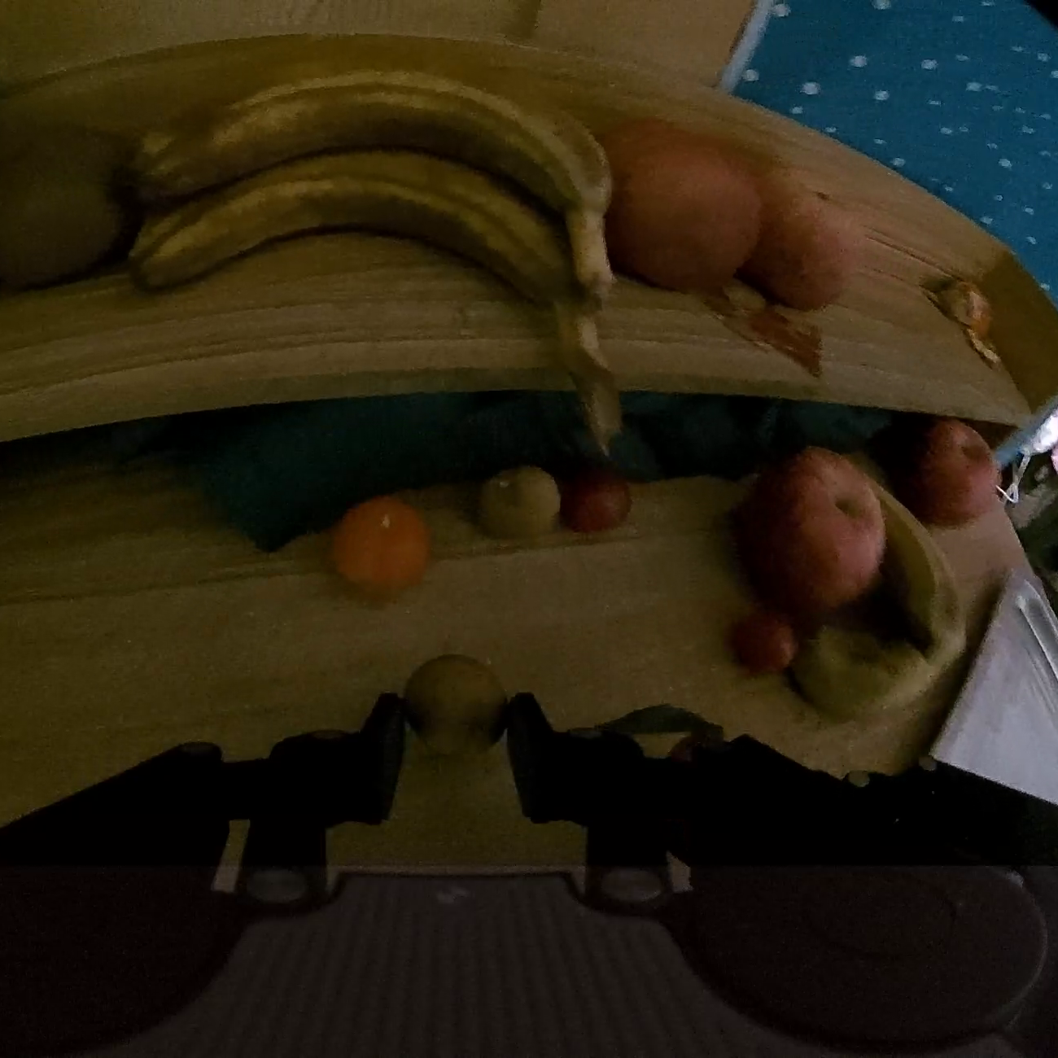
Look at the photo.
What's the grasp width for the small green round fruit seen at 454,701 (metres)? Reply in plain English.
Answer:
The small green round fruit seen at 454,701 has a width of 0.027 m.
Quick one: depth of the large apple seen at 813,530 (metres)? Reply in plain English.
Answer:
From the lens, the large apple seen at 813,530 is about 0.197 m away.
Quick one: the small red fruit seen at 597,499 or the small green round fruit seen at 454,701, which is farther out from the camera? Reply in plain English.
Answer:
Of the small green round fruit seen at 454,701 and the small red fruit seen at 597,499, the more distant from the viewpoint is the small red fruit.
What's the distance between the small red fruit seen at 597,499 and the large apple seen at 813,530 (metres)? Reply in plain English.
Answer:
The small red fruit seen at 597,499 and the large apple seen at 813,530 sit about 0.085 m from each other.
